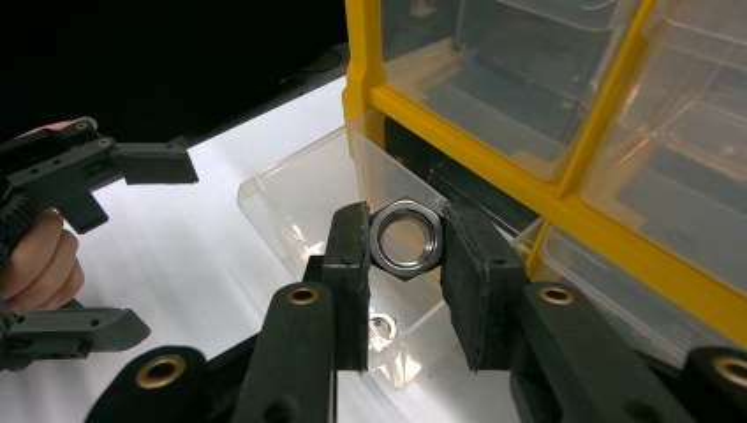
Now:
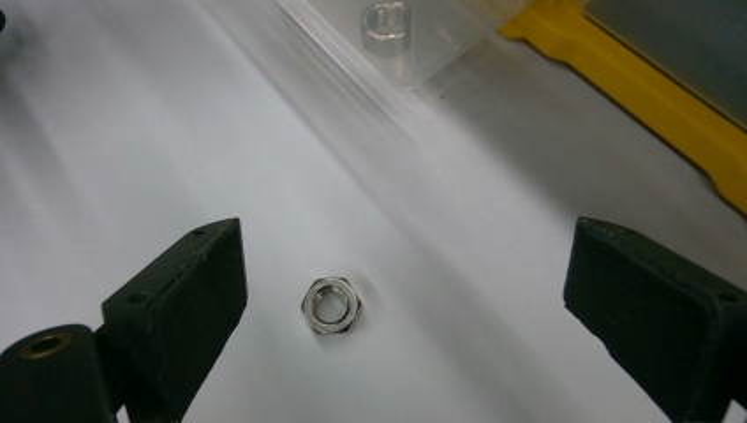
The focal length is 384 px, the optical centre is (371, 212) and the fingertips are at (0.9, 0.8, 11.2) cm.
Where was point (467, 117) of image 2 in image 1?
[453, 399]
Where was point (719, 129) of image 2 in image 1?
out of view
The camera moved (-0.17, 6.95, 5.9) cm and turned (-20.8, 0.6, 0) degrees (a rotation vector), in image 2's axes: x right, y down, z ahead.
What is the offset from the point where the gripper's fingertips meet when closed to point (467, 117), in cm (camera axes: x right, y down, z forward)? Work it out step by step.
Match in image 1: (453, 399)
Lens distortion: small
With the camera's turn undone = (453, 399) rotated by (20.8, -0.6, 0) degrees = (441, 247)
Parallax in y = 247 − 117 = 130 px
Pixels from centre = 247 − 212 = 35 px
Depth = (focal length × move down − pixels from centre × move ahead) ÷ parallax = (384 × 6.95 − 35 × 5.9) ÷ 130 = (2668.8 − 206.5) ÷ 130 = 2462.3 ÷ 130 = 18.9 cm
Right of the camera = (x − centre x) × depth ÷ focal length = (467 − 371) × 18.9 ÷ 384 = 4.7 cm
Down from the camera = (y − centre y) × depth ÷ focal length = (117 − 212) × 18.9 ÷ 384 = -4.7 cm
Offset = (right, down, depth) − fingertips = (4.7, -4.7, 18.9) − (0.9, 0.8, 11.2) = (3.8, -5.5, 7.7) cm
Between the fingers? no
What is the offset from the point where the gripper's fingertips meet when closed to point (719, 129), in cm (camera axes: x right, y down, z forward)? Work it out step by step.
Match in image 1: out of view, so can't triangulate
Estimated depth ≈ 15.0 cm
Right of the camera = (x − centre x) × depth ÷ focal length = (719 − 371) × 15.0 ÷ 384 = 13.6 cm
Down from the camera = (y − centre y) × depth ÷ focal length = (129 − 212) × 15.0 ÷ 384 = -3.2 cm
Offset = (right, down, depth) − fingertips = (13.6, -3.2, 15.0) − (0.9, 0.8, 11.2) = (12.7, -4.0, 3.8) cm
Between the fingers? no
